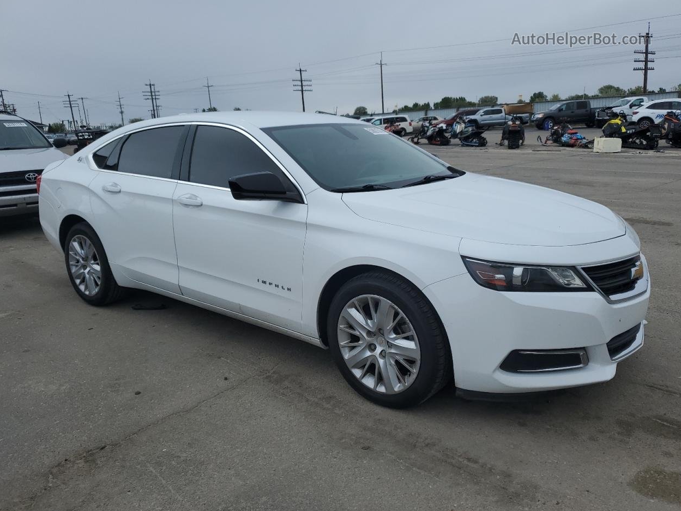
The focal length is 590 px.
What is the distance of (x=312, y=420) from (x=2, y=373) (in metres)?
2.32

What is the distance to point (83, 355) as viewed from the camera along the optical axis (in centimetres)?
436

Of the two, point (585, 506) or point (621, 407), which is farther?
point (621, 407)

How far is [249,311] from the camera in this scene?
156 inches

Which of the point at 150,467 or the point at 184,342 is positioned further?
the point at 184,342

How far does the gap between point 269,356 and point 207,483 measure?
1.48 metres

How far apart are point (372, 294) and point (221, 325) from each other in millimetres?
2023

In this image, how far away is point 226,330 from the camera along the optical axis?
4762 millimetres

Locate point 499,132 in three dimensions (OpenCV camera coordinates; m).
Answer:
(10.93, -8.42, 40.58)

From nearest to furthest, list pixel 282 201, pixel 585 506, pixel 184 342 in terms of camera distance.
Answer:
1. pixel 585 506
2. pixel 282 201
3. pixel 184 342

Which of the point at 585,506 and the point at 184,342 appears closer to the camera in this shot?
the point at 585,506

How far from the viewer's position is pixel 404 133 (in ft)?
135

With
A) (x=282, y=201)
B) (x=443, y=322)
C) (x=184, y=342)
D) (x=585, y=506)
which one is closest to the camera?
(x=585, y=506)

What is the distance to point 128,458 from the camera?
119 inches

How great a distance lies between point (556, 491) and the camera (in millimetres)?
2646

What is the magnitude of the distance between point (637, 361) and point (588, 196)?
7718 mm

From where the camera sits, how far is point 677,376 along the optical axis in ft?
12.0

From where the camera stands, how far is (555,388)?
2950 millimetres

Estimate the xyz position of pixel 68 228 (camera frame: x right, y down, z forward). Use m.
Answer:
(-2.56, -0.25, 5.56)

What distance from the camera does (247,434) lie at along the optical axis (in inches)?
127

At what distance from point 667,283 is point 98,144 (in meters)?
5.37

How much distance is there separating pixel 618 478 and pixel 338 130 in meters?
2.93

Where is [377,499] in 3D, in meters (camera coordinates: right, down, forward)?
(0.16, 1.09, 2.64)
